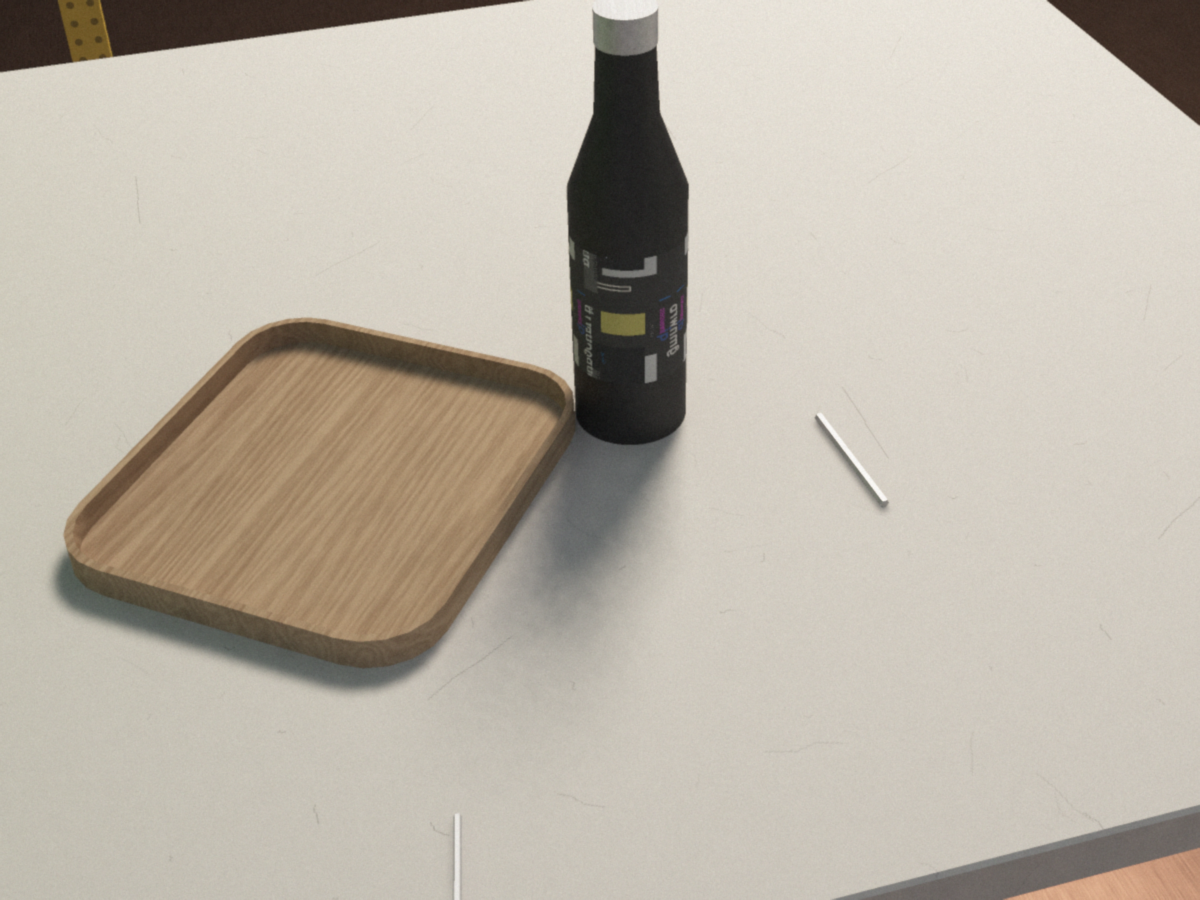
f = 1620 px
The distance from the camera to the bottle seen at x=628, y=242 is 78 cm.
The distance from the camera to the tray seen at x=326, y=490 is 83 cm.
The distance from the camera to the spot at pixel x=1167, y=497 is 81 cm.
